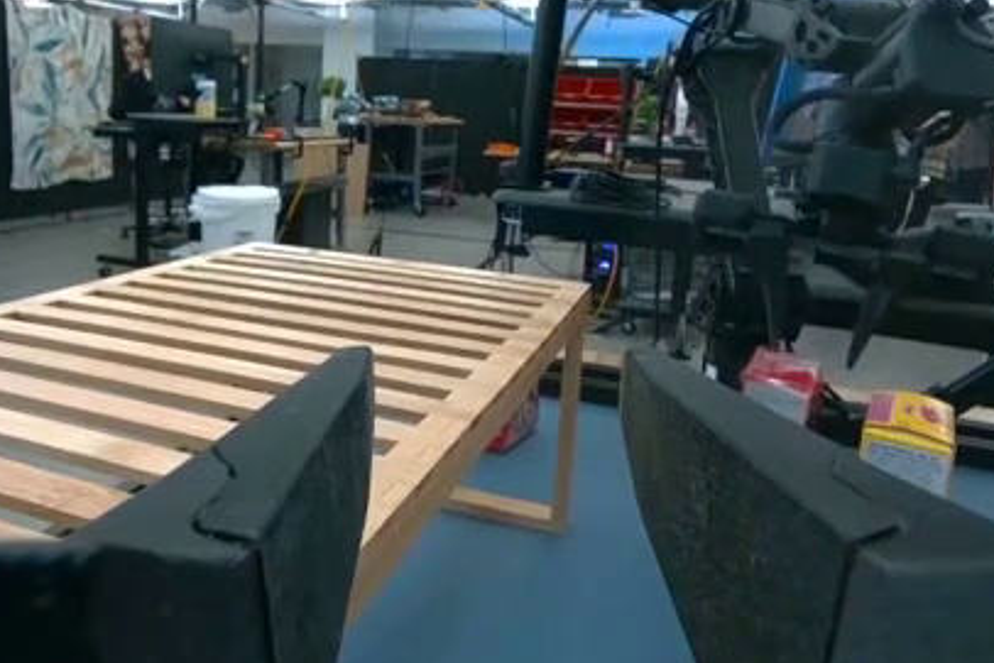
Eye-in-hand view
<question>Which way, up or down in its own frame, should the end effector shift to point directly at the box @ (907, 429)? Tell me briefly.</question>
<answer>The gripper should go down.</answer>
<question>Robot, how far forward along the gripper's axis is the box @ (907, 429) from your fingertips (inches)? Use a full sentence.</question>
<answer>The fingertips would draw even with the box @ (907, 429) after a forward move of 10.0 in.</answer>
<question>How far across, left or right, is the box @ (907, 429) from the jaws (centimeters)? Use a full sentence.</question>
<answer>The horizontal offset in the image from the tool tip to the box @ (907, 429) is 23.6 cm to the right.</answer>
